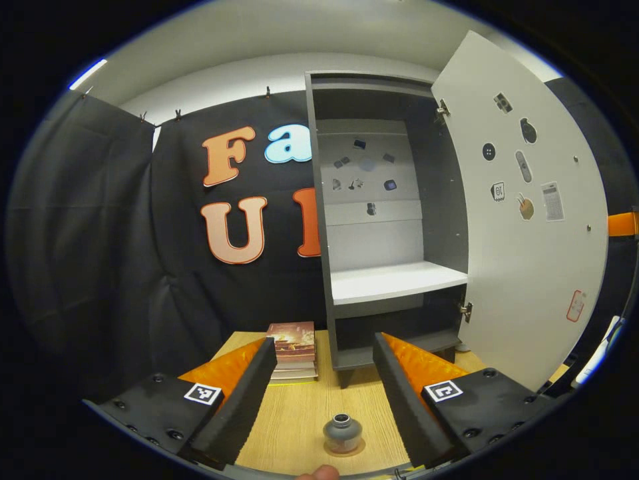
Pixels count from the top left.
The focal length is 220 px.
Taking depth into account, the cabinet at <389, 221> and point <206, 144> are 93.1 centimeters apart.
Taking depth into account, point <357, 309> and point <335, 403> are 36.8 centimeters apart.
Taking depth into account, point <454, 150> and point <171, 347> are 133.4 centimeters apart.
